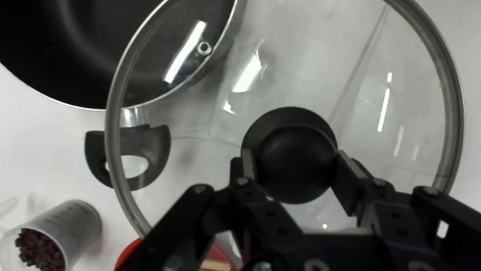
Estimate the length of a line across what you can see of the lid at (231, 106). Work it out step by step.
Actual size ≈ 24.3 cm
Opposite edges: (106, 125), (456, 73)
Size in pixels = √((456 − 106)² + (125 − 73)²) = 354 px
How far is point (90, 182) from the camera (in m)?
0.372
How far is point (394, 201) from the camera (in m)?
0.112
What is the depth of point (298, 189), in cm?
15.1
